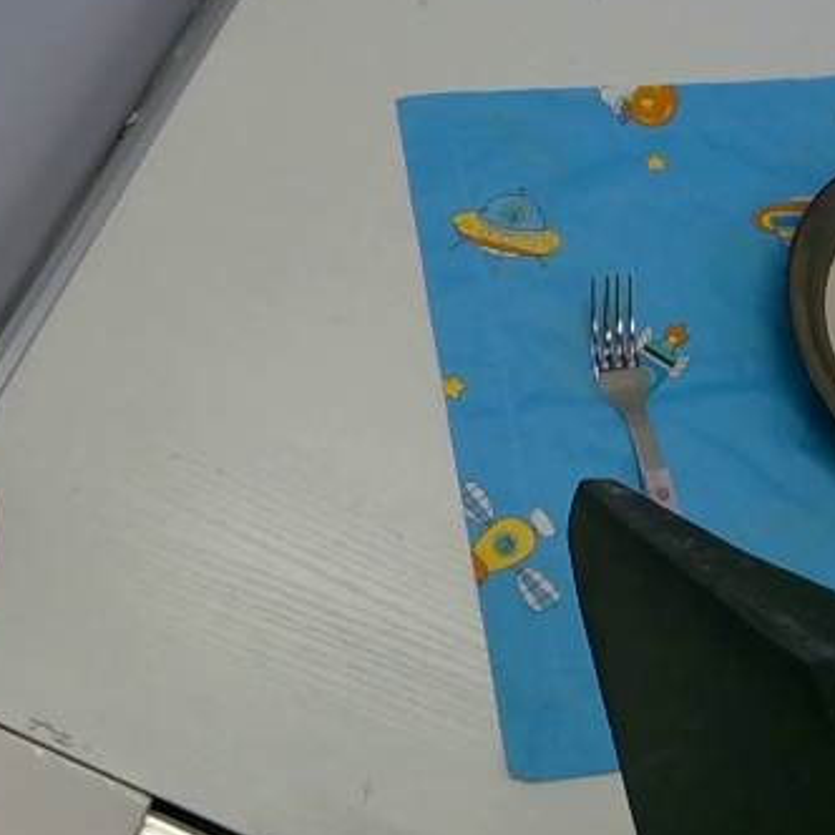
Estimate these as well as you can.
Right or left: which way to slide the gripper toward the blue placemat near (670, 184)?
right

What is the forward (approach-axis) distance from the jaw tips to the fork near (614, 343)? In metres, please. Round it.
0.25 m

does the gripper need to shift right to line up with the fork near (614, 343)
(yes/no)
yes

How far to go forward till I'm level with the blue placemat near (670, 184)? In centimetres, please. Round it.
34 cm

